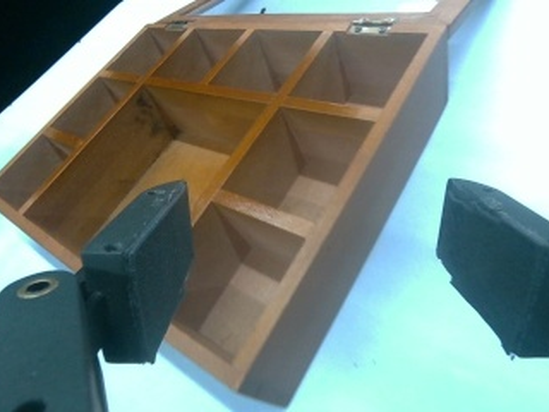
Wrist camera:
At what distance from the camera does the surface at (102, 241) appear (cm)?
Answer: 7.4 cm.
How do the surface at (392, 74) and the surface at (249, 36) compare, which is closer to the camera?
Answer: That would be the surface at (392, 74).
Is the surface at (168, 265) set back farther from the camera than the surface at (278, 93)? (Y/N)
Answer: N.
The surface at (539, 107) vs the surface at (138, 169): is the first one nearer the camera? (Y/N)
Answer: Y.
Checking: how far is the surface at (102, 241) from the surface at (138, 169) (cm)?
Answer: 22.8 cm or so.
